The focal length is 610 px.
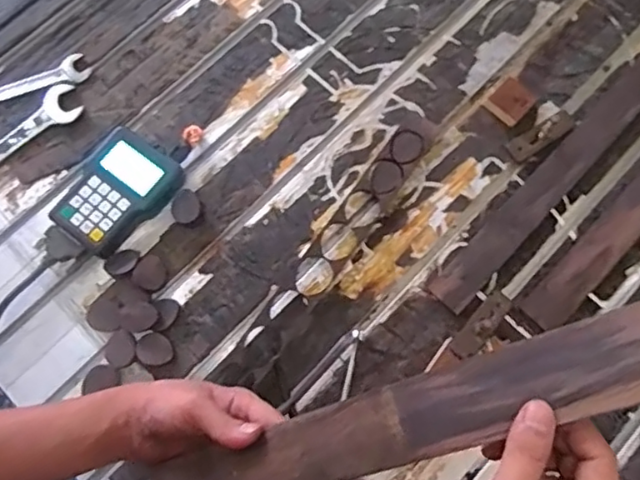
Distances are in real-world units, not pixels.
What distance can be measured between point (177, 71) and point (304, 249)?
1.015 feet

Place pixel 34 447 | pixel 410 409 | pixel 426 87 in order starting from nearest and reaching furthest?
pixel 410 409 < pixel 34 447 < pixel 426 87

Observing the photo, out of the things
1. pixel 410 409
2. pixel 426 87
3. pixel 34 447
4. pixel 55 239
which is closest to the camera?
pixel 410 409

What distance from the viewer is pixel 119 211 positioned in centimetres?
74.8

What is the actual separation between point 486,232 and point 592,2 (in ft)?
1.273

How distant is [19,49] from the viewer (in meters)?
0.841

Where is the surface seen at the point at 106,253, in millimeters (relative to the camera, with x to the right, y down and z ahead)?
(-267, 17, 760)

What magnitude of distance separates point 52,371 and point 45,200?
0.707ft

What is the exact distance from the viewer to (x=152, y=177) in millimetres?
757

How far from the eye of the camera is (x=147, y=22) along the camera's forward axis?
84.8 cm

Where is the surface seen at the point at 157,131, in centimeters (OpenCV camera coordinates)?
(-21.5, -14.4, 80.2)

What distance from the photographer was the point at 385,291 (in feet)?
2.463

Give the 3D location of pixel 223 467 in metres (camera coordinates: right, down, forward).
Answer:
(-0.070, 0.165, 0.447)

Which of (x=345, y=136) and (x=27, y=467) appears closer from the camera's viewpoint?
(x=27, y=467)

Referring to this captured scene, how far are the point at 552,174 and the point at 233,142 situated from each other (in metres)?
0.413

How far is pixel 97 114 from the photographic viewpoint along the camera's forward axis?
2.650ft

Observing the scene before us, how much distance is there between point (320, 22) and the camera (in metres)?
0.845

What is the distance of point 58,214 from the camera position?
741 millimetres

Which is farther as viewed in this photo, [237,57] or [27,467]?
[237,57]

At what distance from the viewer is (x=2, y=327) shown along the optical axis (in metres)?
0.739

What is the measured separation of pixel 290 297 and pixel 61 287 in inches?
11.18

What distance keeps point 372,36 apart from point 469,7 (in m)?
0.148

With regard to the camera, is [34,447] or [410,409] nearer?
[410,409]
